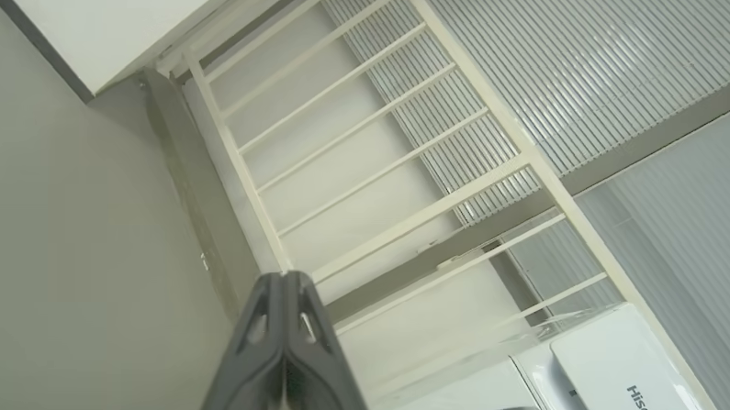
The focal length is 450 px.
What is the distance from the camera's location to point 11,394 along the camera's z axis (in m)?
0.669

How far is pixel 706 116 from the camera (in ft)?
4.504

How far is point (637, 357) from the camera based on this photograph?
0.454 metres

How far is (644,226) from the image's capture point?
1.327 m

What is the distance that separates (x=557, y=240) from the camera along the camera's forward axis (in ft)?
4.439

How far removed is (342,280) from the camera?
1.516 m

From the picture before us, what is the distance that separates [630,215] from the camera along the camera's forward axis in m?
1.342

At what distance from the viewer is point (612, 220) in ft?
4.417
